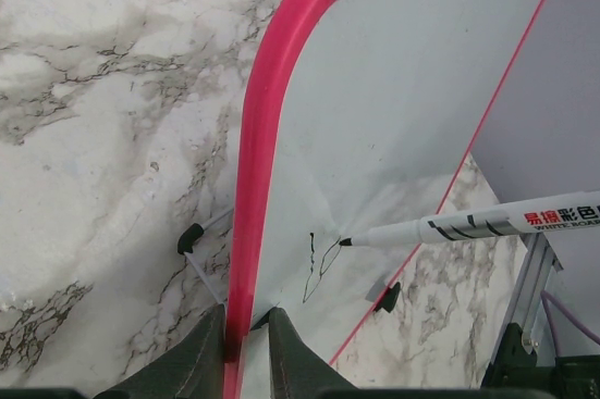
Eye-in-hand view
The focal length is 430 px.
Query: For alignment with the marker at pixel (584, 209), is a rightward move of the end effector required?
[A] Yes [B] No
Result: [A] Yes
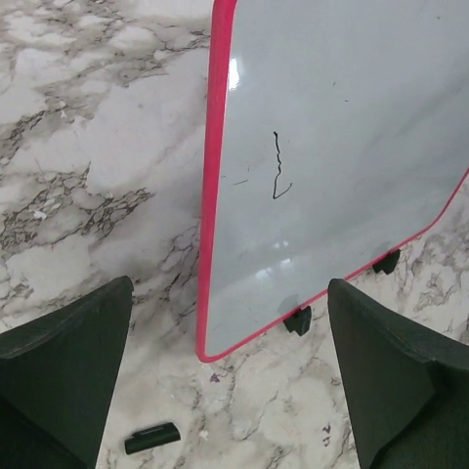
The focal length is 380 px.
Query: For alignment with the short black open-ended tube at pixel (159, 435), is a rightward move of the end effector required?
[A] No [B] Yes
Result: [A] No
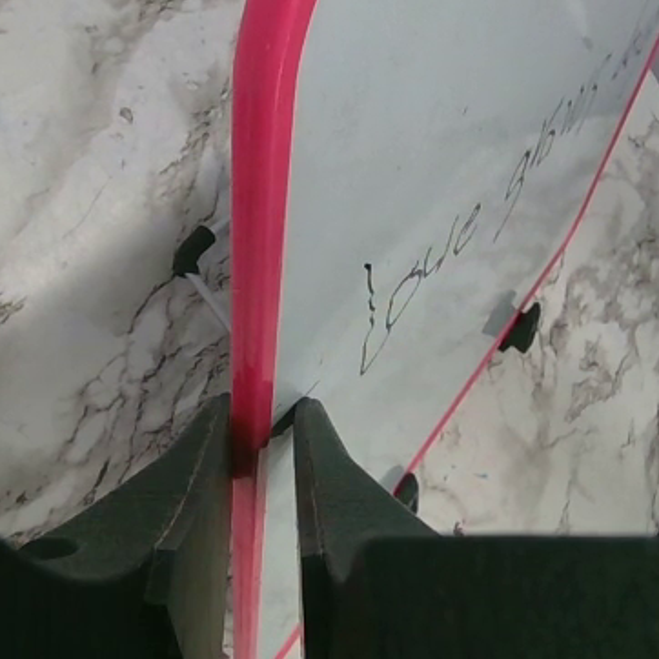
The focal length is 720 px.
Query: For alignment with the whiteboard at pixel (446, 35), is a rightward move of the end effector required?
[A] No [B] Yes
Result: [B] Yes
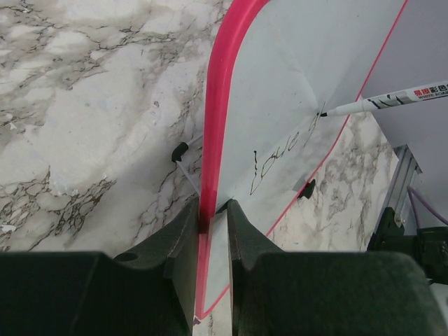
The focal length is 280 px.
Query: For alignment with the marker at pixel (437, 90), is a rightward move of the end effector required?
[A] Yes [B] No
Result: [A] Yes
